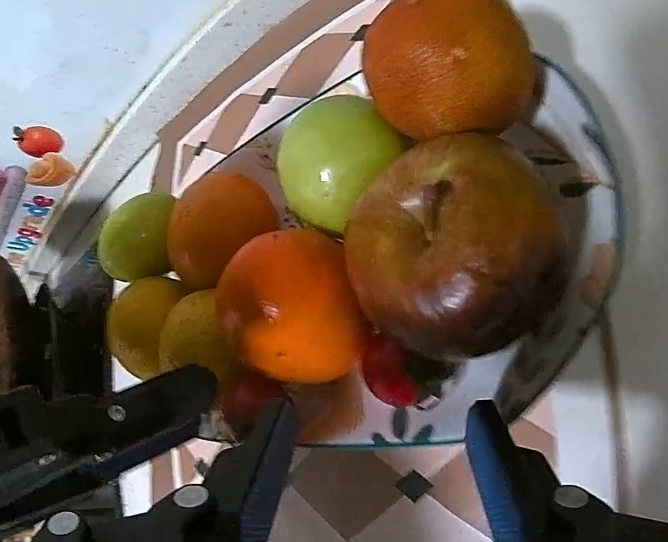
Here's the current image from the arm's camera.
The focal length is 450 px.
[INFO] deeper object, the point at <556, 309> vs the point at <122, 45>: the point at <122, 45>
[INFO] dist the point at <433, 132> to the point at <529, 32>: 9.4 cm
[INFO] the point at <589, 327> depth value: 10.7 cm
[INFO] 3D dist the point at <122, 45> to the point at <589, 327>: 36.9 cm
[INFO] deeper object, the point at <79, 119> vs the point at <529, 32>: the point at <79, 119>
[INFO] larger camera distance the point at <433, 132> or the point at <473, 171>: the point at <433, 132>
